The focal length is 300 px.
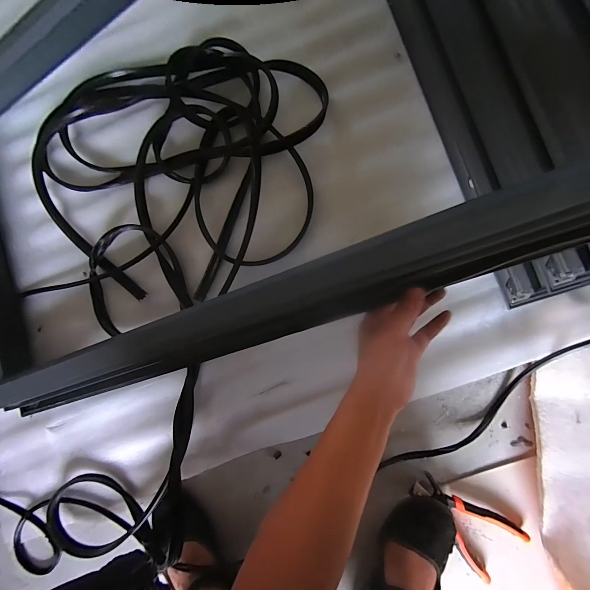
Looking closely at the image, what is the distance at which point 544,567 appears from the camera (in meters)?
0.429

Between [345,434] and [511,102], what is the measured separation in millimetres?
456

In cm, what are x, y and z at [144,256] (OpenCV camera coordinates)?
(-25.7, -6.6, 51.5)

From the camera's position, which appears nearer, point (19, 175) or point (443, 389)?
point (443, 389)

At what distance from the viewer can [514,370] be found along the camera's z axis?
1.558 ft

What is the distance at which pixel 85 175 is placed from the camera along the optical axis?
0.541 meters

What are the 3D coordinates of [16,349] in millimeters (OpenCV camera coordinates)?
(-479, 94, 517)

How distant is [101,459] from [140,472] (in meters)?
0.071

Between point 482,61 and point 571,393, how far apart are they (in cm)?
49.7

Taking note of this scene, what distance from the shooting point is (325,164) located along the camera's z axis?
495mm

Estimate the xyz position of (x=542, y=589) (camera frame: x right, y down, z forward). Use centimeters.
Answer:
(35.4, 42.1, 43.0)

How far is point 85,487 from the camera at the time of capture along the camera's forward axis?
0.517 meters

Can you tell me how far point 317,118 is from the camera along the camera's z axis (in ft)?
1.631

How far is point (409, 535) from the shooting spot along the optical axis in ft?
1.461

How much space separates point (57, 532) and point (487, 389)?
0.755 m

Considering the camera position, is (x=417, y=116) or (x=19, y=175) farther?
(x=19, y=175)

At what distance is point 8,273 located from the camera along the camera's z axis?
544 millimetres

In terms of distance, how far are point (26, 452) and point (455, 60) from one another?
0.958 m

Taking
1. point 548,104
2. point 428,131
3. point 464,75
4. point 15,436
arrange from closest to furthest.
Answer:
1. point 548,104
2. point 464,75
3. point 428,131
4. point 15,436

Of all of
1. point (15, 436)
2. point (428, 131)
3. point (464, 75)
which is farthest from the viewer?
point (15, 436)

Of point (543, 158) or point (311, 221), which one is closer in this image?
point (543, 158)

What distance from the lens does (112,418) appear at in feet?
1.675

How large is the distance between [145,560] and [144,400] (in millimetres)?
244
